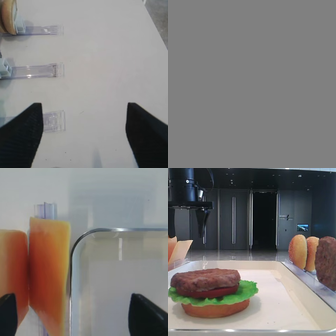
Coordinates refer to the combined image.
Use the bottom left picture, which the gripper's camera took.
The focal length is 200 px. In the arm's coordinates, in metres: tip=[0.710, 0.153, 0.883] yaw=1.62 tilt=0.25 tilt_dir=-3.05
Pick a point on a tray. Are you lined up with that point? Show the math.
Tray: at (78, 289)
Going straight down, the gripper lands at: (72, 271)
Error right in the picture ~ 0.007 m
Error up in the picture ~ -0.020 m
Picture right, in the arm's axes = (cos(yaw), sin(yaw)) = (cos(1.62), sin(1.62)) = (-0.049, 0.999)
Picture up, in the arm's axes = (-sin(yaw), cos(yaw)) = (-0.999, -0.049)
Move = error right * picture right + error up * picture up = 0.007 * (-0.049, 0.999) + (-0.020) * (-0.999, -0.049) = (0.020, 0.008) m
Target = tip + move = (0.710, 0.153) + (0.020, 0.008) = (0.730, 0.161) m
Length of the move = sqrt(0.020**2 + 0.008**2) = 0.022 m
Lined up (within 0.02 m)? 0.022 >= 0.02, so no
